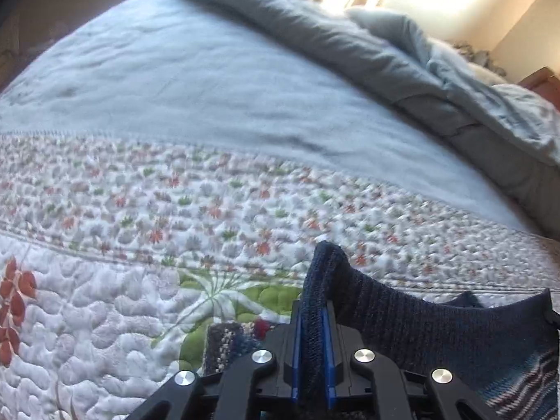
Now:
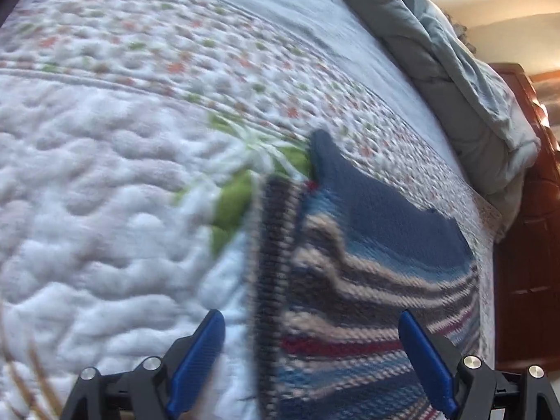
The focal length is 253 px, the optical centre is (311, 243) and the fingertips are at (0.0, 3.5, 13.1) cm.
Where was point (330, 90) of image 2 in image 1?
[316, 204]
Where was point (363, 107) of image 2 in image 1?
[362, 206]
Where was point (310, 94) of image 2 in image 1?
[288, 219]
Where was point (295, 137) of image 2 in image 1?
[264, 273]
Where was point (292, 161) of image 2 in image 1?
[258, 299]
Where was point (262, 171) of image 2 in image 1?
[223, 316]
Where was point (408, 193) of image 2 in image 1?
[431, 286]
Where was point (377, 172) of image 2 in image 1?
[378, 279]
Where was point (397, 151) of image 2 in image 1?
[412, 241]
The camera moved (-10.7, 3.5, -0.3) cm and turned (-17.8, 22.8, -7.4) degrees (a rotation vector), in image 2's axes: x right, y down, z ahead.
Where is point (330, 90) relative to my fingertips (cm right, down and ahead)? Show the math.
Match in image 1: (316, 204)
Lens distortion: significant, but it mostly cancels in the depth
With the camera's turn undone = (316, 204) rotated by (17.8, -22.8, 7.4) degrees = (217, 103)
Parallax in x = 217 - 330 = -113 px
Pixels from centre = 217 - 311 = -94 px
Depth = (focal length × move right - pixels from centre × move ahead) / parallax = (253 × (-10.7) - (-94) × (-0.3)) / (-113) = (-2707.1 - 28.2) / (-113) = -2735.3 / (-113) = 24.2 cm
Right of the camera ≈ 2.1 cm
Down from the camera ≈ -16.8 cm
From the fingertips = (right, down, depth) - fingertips = (2.1, -16.8, 24.2) - (0.0, 3.5, 13.1) = (2.1, -20.3, 11.1) cm
Between the fingers? no
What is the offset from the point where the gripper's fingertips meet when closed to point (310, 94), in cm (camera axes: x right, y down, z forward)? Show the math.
Match in image 1: (288, 219)
Lens distortion: significant, but it mostly cancels in the depth
With the camera's turn undone = (288, 219) rotated by (17.8, -22.8, 7.4) degrees = (178, 113)
Parallax in x = 178 - 310 = -132 px
Pixels from centre = 178 - 311 = -133 px
Depth = (focal length × move right - pixels from centre × move ahead) / parallax = (253 × (-10.7) - (-133) × (-0.3)) / (-132) = (-2707.1 - 39.9) / (-132) = -2747 / (-132) = 20.8 cm
Right of the camera ≈ 0.0 cm
Down from the camera ≈ -13.9 cm
From the fingertips = (right, down, depth) - fingertips = (0.0, -13.9, 20.8) - (0.0, 3.5, 13.1) = (0.0, -17.4, 7.7) cm
Between the fingers? no
